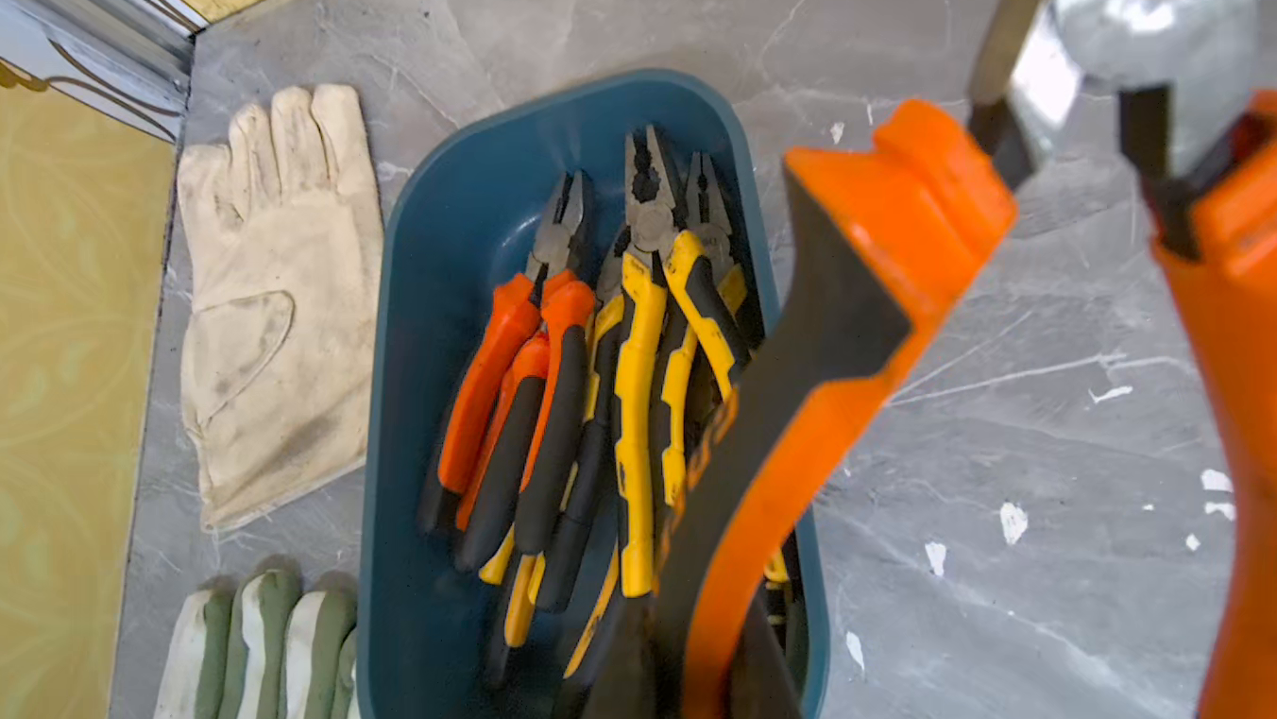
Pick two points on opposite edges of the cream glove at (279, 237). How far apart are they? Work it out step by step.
Real size ≈ 24.6 cm
Edge pixels: (277, 92), (285, 501)
Size in the image = √((285 - 277)² + (501 - 92)²) = 409 px
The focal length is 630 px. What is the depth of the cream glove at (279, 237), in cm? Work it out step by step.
Depth = focal length × real size / size in the image = 630 × 24.6 / 409 = 37.9 cm
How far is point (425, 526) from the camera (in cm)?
25.0
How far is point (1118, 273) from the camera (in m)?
0.243
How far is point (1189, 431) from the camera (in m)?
0.221
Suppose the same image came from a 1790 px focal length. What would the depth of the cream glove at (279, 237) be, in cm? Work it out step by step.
Depth = focal length × real size / size in the image = 1790 × 24.6 / 409 = 107.7 cm
